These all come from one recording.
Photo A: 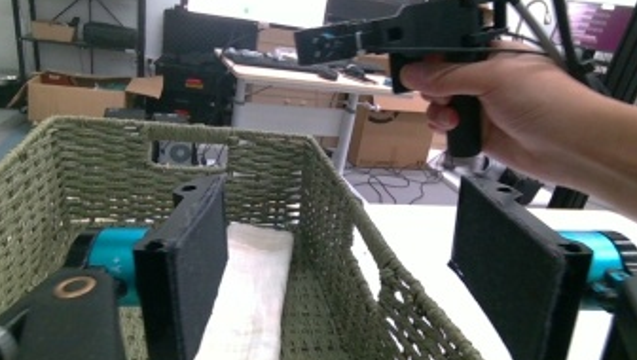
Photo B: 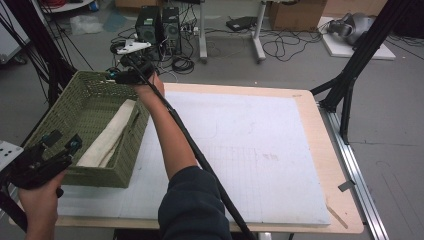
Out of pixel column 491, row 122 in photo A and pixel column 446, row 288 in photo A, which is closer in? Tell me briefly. Pixel column 491, row 122 in photo A sits closer.
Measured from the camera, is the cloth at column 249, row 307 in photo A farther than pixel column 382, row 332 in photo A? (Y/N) Y
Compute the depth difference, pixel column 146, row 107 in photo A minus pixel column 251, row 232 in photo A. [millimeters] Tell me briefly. 2229mm behind.
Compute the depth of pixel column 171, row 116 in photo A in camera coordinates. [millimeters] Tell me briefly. Estimated at 1858mm.
